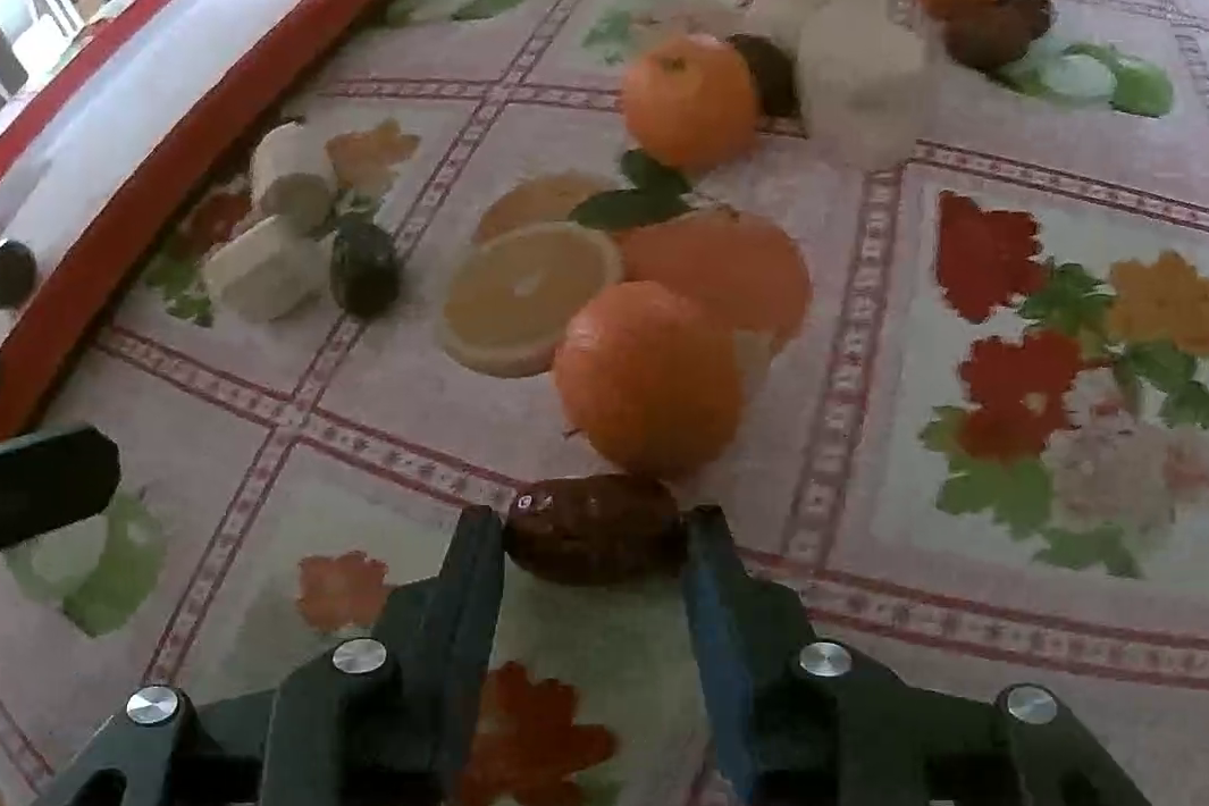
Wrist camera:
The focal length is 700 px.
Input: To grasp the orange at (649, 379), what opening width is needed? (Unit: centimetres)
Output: I'd estimate 3.6 centimetres.
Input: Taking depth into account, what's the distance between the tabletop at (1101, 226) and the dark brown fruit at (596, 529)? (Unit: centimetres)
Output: Close to 15.2 centimetres.
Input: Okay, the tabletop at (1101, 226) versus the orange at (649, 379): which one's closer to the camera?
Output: The orange is closer.
